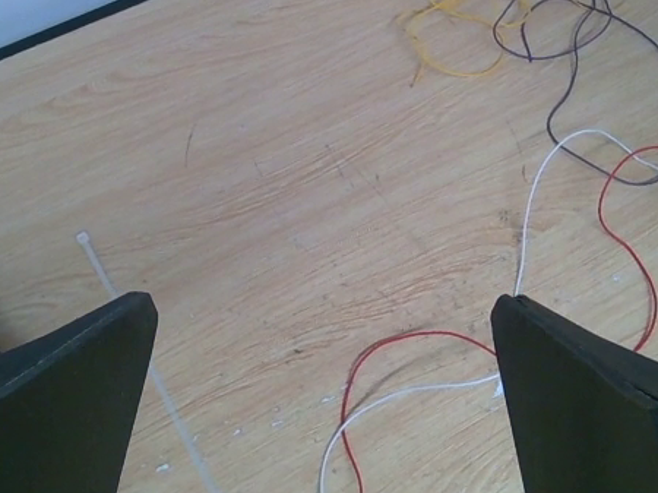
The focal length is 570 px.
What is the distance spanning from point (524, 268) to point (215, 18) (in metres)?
0.351

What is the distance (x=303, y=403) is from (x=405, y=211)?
16.5cm

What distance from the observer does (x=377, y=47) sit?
510 millimetres

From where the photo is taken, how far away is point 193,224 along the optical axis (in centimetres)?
44.1

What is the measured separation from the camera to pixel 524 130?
18.74 inches

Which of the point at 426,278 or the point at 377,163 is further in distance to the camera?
the point at 377,163

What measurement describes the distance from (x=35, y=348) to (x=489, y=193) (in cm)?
39.9

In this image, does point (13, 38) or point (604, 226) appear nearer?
point (604, 226)

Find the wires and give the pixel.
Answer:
(500, 25)

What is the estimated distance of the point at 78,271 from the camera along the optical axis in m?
0.425

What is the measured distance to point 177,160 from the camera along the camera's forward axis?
46.4 cm

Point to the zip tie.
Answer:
(186, 438)

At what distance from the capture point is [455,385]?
394mm

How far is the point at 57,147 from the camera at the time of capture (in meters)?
0.468

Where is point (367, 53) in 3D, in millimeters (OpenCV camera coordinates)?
(34, -172, 508)

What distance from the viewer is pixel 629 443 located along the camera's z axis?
8.2 cm

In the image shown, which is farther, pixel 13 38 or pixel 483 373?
pixel 13 38

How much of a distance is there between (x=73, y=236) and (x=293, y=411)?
0.707ft

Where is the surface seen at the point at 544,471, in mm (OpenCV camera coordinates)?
(43, 45, 114)
